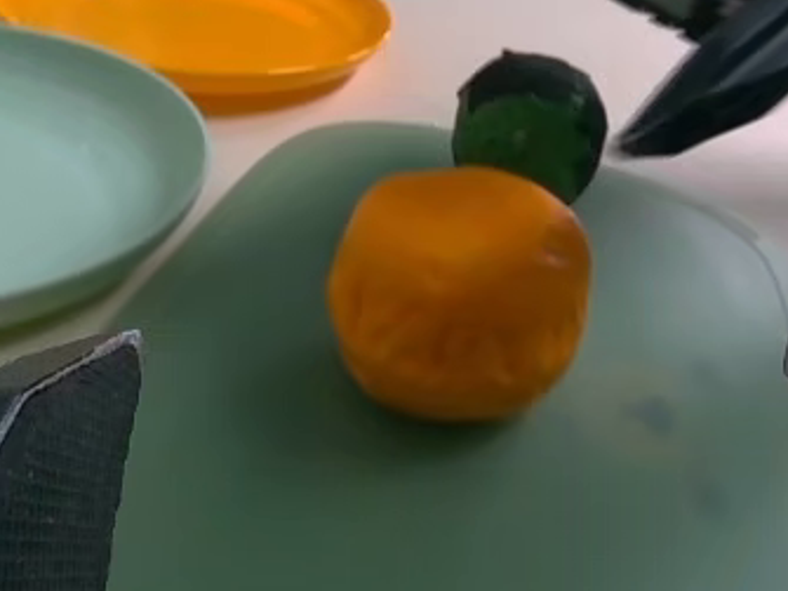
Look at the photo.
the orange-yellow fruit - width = 6 centimeters
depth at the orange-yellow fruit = 22 centimeters
